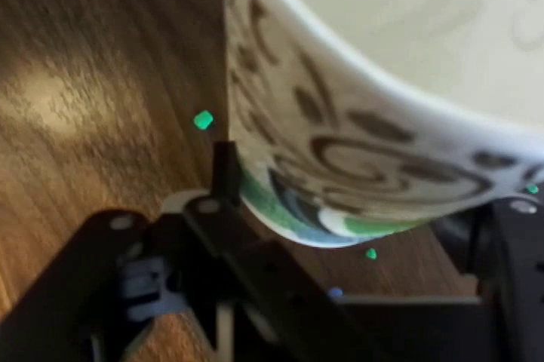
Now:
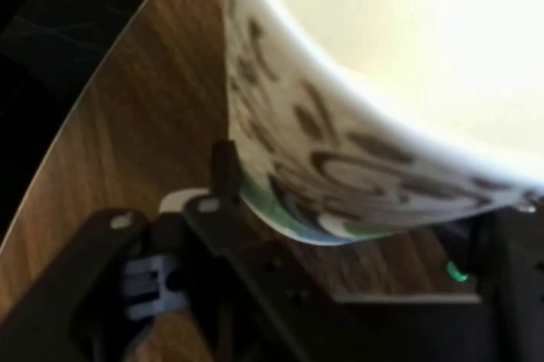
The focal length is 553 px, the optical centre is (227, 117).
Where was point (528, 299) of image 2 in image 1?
on the gripper
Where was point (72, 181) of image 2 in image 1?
out of view
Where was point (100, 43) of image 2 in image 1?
out of view
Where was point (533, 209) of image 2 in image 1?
on the gripper
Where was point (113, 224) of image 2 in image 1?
on the gripper
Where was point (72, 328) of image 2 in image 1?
on the gripper
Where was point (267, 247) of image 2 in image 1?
on the gripper
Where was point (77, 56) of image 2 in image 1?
out of view
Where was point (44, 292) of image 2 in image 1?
on the gripper
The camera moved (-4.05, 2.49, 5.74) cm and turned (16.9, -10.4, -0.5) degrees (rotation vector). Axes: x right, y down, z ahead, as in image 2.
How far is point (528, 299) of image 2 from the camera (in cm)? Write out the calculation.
Match in image 1: it moves with the camera, so can't triangulate
Depth by eye ≈ 8.7 cm
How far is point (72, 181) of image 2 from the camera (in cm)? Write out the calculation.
Match in image 1: out of view, so can't triangulate
Depth by eye ≈ 18.6 cm
